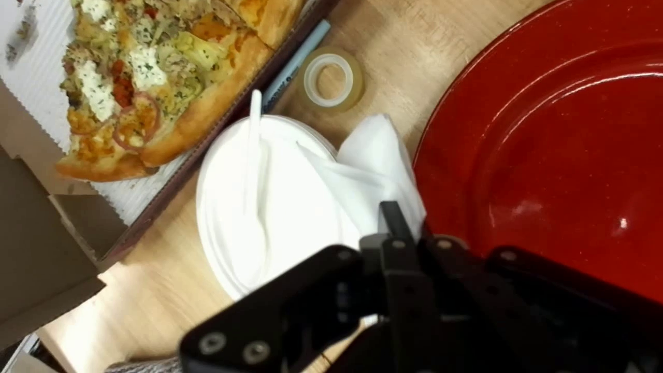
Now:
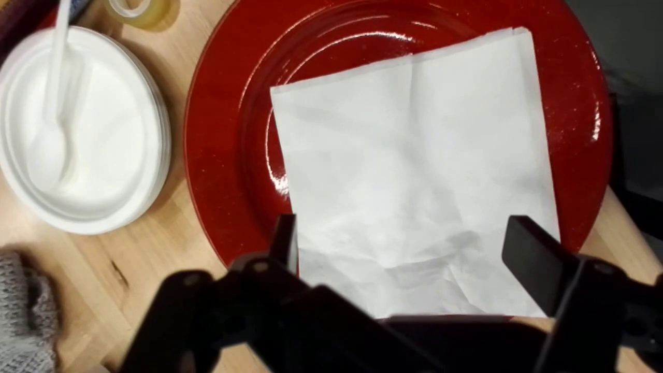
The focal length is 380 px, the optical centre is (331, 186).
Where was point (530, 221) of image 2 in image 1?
on the gripper
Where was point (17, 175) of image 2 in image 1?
[225, 272]
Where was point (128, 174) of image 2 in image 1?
hidden
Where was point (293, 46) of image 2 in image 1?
[517, 108]
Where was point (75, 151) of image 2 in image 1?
[278, 241]
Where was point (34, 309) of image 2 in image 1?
out of view
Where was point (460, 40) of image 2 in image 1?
out of view
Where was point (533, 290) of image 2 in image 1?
on the gripper
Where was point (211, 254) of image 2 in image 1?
hidden
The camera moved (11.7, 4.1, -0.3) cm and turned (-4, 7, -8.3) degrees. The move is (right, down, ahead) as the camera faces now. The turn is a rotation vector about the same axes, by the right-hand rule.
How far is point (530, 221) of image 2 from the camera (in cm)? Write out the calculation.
Match in image 1: it moves with the camera, so can't triangulate
Estimated depth ≈ 14.8 cm
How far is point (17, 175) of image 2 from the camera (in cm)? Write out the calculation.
Match in image 1: (225, 272)
Lens distortion: small
With the camera's turn undone = (225, 272) rotated by (4, -7, 8.3) degrees = (165, 228)
Disparity in x = 165 - 17 = 148 px
Pixels from centre = 165 - 331 = -166 px
Depth = (focal length * move right - pixels from centre * move ahead) / disparity = (380 * 11.7 - (-166) * (-0.3)) / 148 = (4446 - 49.8) / 148 = 4396.2 / 148 = 29.7 cm
